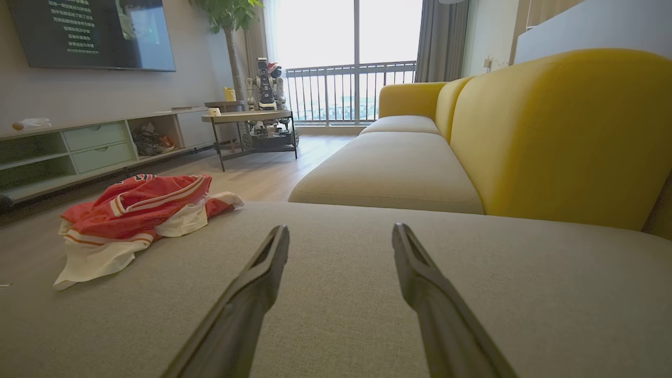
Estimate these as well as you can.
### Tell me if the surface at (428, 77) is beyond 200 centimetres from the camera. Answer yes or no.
Yes

